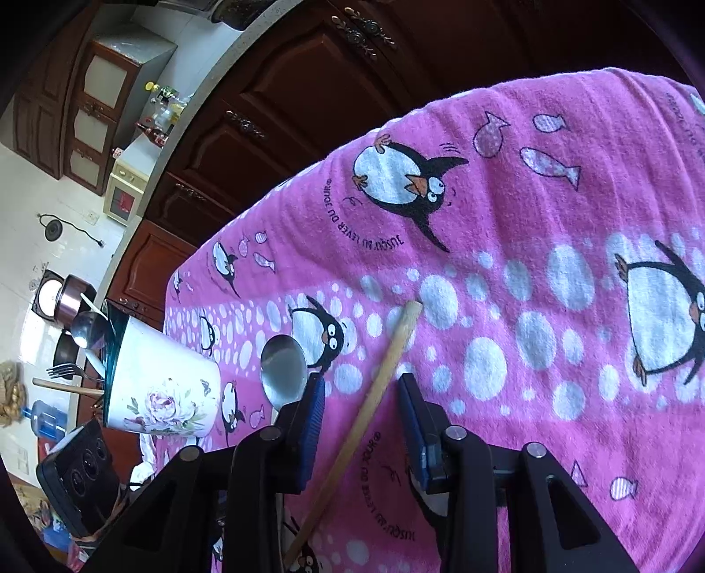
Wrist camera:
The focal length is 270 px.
### Tell me the distance from the viewpoint to the pink penguin cloth at x=551, y=221.
79 mm.

### Tell me the distance from the viewpoint to pixel x=480, y=260.
103 mm.

### Tell me the distance from the viewpoint to the floral holder at x=163, y=397.
187 mm.

### Tell me the distance from the viewpoint to pixel x=309, y=284.
175 mm.

### Tell me the distance from the viewpoint to pixel x=332, y=159.
139 mm.

### Tell me the distance from the viewpoint to pixel x=198, y=133.
604 mm.

